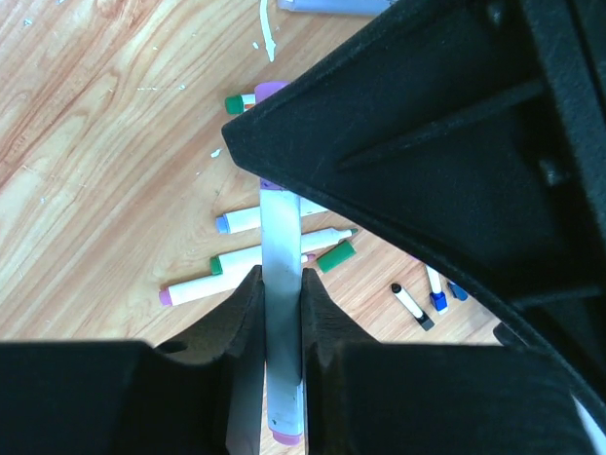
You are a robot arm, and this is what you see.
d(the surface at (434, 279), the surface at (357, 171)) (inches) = 12.2
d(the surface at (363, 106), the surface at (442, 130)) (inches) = 0.8
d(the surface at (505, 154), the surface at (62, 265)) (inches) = 9.2
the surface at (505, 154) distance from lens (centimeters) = 7.6
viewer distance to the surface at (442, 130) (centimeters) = 7.8
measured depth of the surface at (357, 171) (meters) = 0.095
